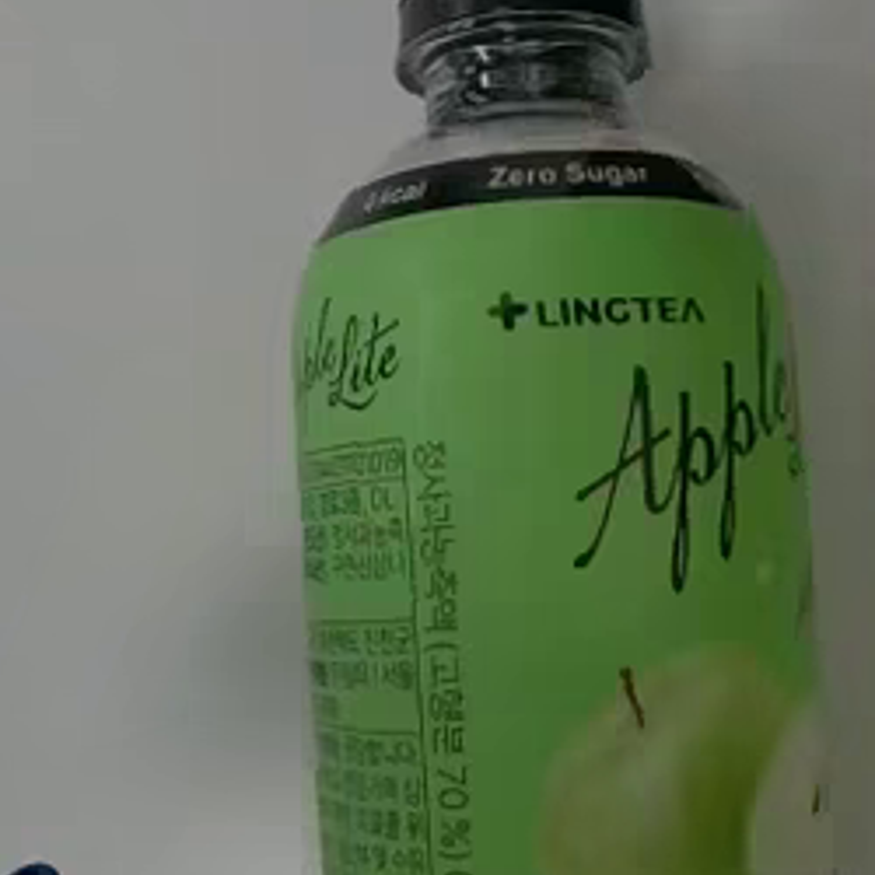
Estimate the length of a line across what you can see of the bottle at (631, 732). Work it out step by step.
Actual size ~ 5.8 cm
Opposite edges: (319, 753), (818, 721)
Size in the image = sqrt((818 - 319)**2 + (753 - 721)**2) = 500 px
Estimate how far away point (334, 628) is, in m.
0.155
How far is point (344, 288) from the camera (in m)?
0.154
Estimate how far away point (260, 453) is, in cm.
21.0
